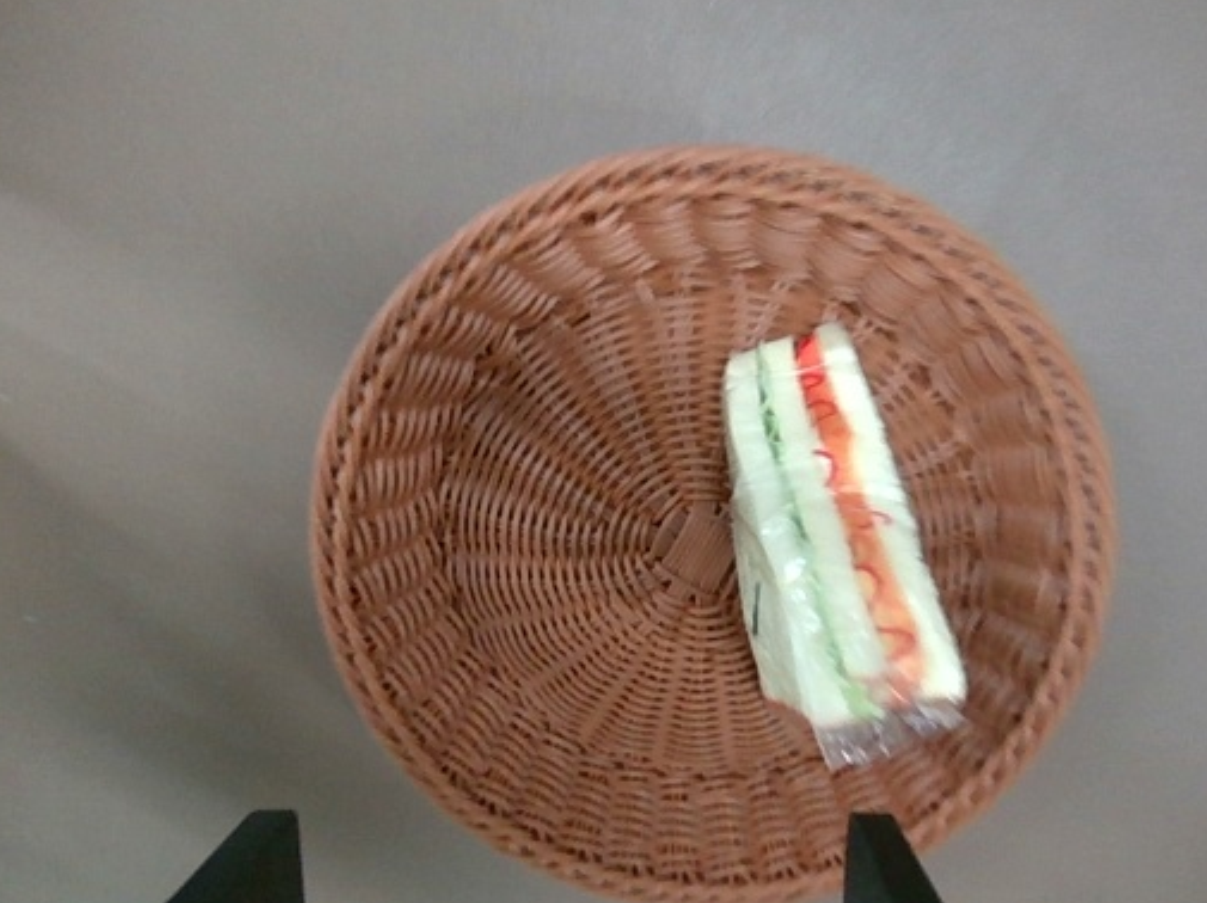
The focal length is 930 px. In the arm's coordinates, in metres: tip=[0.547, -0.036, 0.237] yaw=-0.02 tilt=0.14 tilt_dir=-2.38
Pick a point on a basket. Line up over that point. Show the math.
Basket: at (524, 541)
Spot straight below the gripper: (670, 517)
Offset right in the picture: about -0.061 m
Offset up in the picture: about -0.011 m
Picture right, in the arm's axes = (cos(yaw), sin(yaw)) = (cos(-0.02), sin(-0.02)) = (1.000, -0.020)
Picture up, in the arm's axes = (-sin(yaw), cos(yaw)) = (0.020, 1.000)
Move = offset right * picture right + offset up * picture up = -0.061 * (1.000, -0.020) + (-0.011) * (0.020, 1.000) = (-0.061, -0.010) m
New position = tip + move = (0.547, -0.036) + (-0.061, -0.010) = (0.486, -0.046) m
Length of the move = sqrt((-0.061)^2 + (-0.010)^2) = 0.062 m
Lined up before moving (within 0.02 m)? 0.062 >= 0.02, so no
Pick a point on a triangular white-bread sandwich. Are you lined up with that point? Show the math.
Triangular white-bread sandwich: at (852, 643)
Spot straight below the gripper: (670, 517)
Offset right in the picture: about 0.061 m
Offset up in the picture: about -0.011 m
Picture right, in the arm's axes = (cos(yaw), sin(yaw)) = (cos(-0.02), sin(-0.02)) = (1.000, -0.020)
Picture up, in the arm's axes = (-sin(yaw), cos(yaw)) = (0.020, 1.000)
Move = offset right * picture right + offset up * picture up = 0.061 * (1.000, -0.020) + (-0.011) * (0.020, 1.000) = (0.061, -0.012) m
New position = tip + move = (0.547, -0.036) + (0.061, -0.012) = (0.608, -0.048) m
Length of the move = sqrt(0.061^2 + (-0.012)^2) = 0.062 m
Lined up (within 0.02 m)? 0.062 >= 0.02, so no
